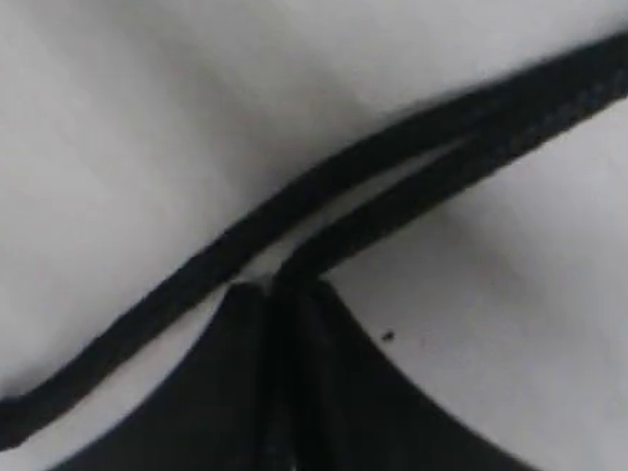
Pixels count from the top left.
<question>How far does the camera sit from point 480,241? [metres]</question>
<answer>0.122 metres</answer>
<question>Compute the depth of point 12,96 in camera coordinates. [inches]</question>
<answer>4.8 inches</answer>
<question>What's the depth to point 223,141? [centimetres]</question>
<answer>12.1 centimetres</answer>
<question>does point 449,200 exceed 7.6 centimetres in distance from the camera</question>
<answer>yes</answer>
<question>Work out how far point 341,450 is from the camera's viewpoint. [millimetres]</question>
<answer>70 millimetres</answer>
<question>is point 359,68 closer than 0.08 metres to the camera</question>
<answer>no</answer>
